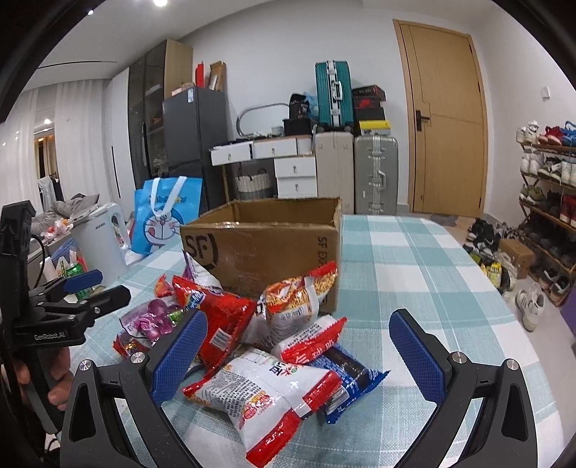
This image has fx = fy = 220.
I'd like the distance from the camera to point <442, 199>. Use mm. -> 2653 millimetres.
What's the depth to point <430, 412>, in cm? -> 12.7 centimetres.
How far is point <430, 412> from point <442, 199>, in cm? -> 332.7 centimetres.
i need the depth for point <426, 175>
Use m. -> 2.587 metres.
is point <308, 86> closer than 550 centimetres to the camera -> Yes.
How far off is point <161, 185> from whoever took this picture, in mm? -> 626 millimetres.
